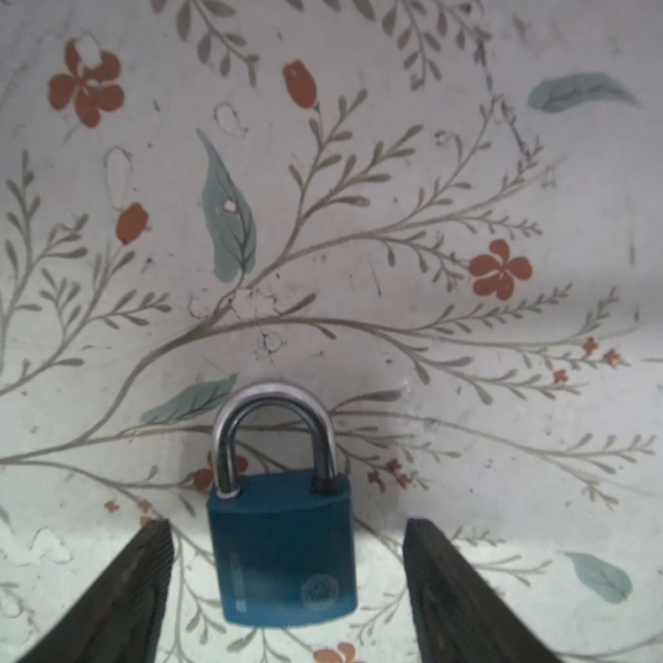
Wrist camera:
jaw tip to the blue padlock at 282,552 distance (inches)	0.1
